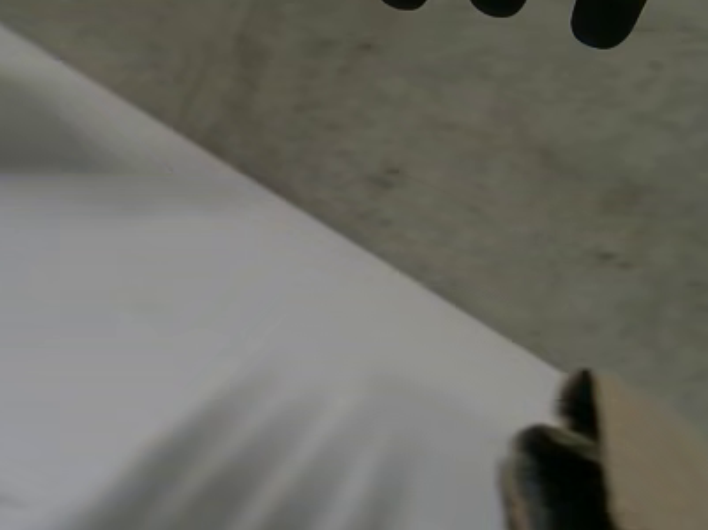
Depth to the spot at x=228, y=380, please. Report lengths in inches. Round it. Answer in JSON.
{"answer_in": 13}
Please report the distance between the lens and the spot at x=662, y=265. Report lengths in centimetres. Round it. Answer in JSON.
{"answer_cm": 62}
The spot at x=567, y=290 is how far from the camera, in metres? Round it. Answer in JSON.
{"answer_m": 0.64}
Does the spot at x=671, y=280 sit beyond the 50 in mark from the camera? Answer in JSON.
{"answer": false}
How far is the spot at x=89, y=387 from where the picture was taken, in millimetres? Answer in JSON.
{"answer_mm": 272}
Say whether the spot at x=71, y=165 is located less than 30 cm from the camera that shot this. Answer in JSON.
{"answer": false}
